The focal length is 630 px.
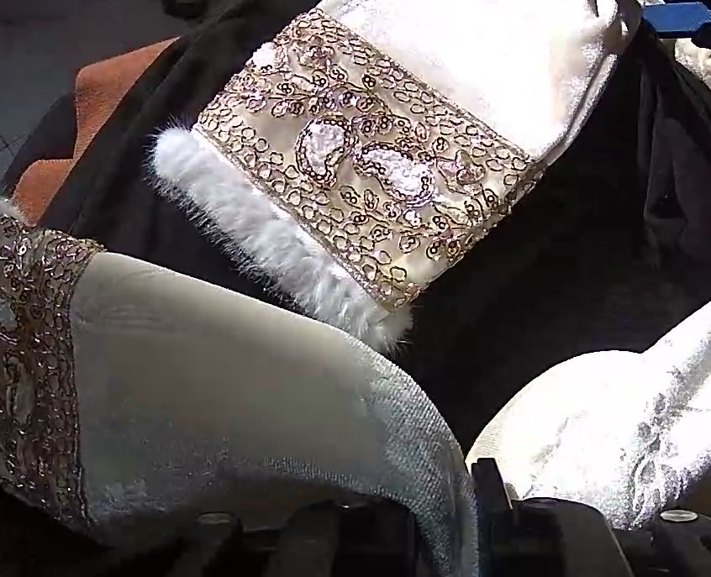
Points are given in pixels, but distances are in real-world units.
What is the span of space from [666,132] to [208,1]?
3.400 feet

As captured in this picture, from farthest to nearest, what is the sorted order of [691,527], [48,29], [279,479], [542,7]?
[48,29] > [542,7] > [279,479] > [691,527]

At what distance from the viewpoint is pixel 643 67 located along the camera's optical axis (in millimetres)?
235

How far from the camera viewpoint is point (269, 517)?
0.118 metres

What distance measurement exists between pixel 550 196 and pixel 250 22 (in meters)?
0.138

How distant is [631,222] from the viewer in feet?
0.732

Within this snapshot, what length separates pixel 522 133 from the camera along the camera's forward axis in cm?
21.1

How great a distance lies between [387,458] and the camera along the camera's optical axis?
115 millimetres

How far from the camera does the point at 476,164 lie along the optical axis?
209 millimetres

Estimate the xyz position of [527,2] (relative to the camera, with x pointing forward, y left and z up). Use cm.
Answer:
(23.7, -6.8, 12.2)

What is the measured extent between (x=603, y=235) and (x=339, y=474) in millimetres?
153

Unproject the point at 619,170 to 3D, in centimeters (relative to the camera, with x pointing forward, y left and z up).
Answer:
(22.7, -10.2, 4.8)

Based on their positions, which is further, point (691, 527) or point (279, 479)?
point (279, 479)

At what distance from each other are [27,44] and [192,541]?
112.3cm

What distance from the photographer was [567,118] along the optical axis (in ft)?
0.702

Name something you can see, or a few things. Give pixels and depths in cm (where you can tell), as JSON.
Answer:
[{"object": "pinched sleeve", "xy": [176, 395]}, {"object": "dark cloth", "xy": [571, 243], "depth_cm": 21.9}, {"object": "white garment", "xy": [243, 411], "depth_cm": 11.7}, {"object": "orange cushion", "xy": [108, 84], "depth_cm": 26.0}]

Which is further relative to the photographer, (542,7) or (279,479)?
(542,7)

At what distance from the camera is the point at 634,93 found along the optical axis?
0.234m
